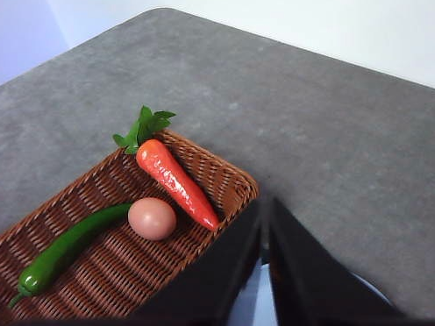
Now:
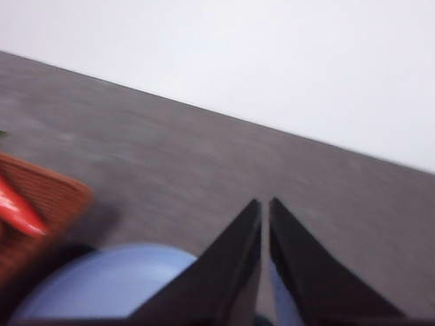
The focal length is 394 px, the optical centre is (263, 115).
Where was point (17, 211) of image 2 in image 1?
[189, 200]
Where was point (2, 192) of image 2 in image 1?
[175, 177]
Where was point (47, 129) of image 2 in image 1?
[215, 97]
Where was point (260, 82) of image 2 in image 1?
out of view
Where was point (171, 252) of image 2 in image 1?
hidden
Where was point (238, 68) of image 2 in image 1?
[424, 23]
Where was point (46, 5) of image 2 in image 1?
out of view
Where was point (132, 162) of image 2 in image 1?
[297, 140]
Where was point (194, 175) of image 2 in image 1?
[366, 161]
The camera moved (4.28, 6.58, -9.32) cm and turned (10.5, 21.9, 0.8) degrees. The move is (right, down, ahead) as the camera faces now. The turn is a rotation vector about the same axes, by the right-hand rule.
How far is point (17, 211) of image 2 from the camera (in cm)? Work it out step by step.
Same point in image 1: (189, 200)
Lens distortion: small
Corrected for the turn = (189, 200) rotated by (-10.5, -21.9, -0.8) degrees = (1, 306)
Parallax in y = 306 − 211 = 95 px
Pixels from centre = 306 − 115 = 191 px
Depth = (focal length × move down − pixels from centre × move ahead) / parallax = (394 × 6.58 − 191 × (-9.32)) / 95 = (2592.52 − (-1780.12)) / 95 = 4372.64 / 95 = 46.0 cm
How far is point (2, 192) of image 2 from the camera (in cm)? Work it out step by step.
Same point in image 1: (175, 177)
Lens distortion: small
Corrected for the turn = (175, 177) rotated by (-10.5, -21.9, -0.8) degrees = (-17, 278)
Parallax in y = 278 − 192 = 86 px
Pixels from centre = 278 − 115 = 163 px
Depth = (focal length × move down − pixels from centre × move ahead) / parallax = (394 × 6.58 − 163 × (-9.32)) / 86 = (2592.52 − (-1519.16)) / 86 = 4111.68 / 86 = 47.8 cm
